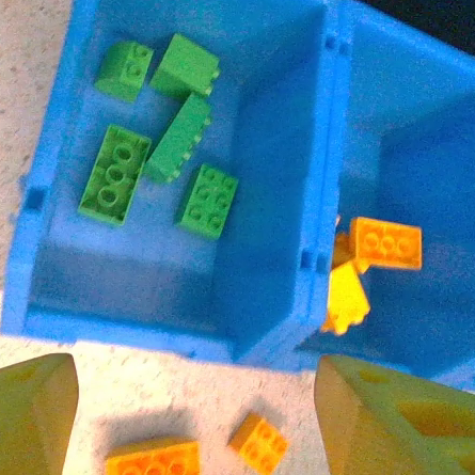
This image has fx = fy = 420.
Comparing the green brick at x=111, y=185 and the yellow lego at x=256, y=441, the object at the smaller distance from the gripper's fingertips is the green brick.
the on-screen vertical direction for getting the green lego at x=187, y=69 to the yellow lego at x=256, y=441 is down
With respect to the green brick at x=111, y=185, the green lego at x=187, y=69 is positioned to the right in the frame.
